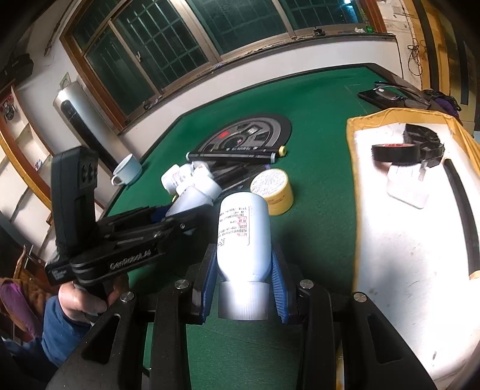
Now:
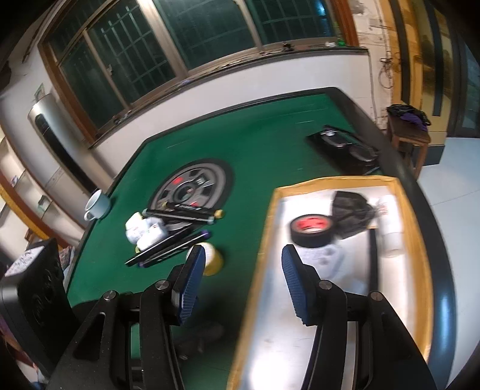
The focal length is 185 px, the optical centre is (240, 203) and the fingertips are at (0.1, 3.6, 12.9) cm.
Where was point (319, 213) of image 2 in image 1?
[396, 143]
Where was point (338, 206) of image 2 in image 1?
[413, 135]
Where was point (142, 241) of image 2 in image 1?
[183, 186]
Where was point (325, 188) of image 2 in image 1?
[395, 121]
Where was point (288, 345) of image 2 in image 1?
[399, 295]
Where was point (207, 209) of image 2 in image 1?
[267, 147]
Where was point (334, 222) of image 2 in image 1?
[416, 144]
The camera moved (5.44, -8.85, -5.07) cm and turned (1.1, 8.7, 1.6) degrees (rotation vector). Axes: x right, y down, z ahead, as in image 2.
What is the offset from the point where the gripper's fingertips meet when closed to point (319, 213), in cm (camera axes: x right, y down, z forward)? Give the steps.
Same point in image 1: (396, 143)
Lens distortion: too large to triangulate
Estimated depth: about 23.4 cm
Right of the camera: about 10.7 cm
Down from the camera: about 1.4 cm
From the fingertips = (right, down, depth) - fingertips = (10.7, 1.4, 23.4) - (0.1, 3.6, 12.9) = (10.6, -2.2, 10.5) cm
Between the fingers? no
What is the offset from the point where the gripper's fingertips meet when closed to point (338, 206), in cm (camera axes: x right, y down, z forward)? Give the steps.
Same point in image 1: (413, 135)
Lens distortion: too large to triangulate
Estimated depth: about 21.7 cm
Right of the camera: about 12.7 cm
Down from the camera: about 0.5 cm
From the fingertips = (right, down, depth) - fingertips = (12.7, 0.5, 21.7) - (0.1, 3.6, 12.9) = (12.6, -3.1, 8.8) cm
Between the fingers? no
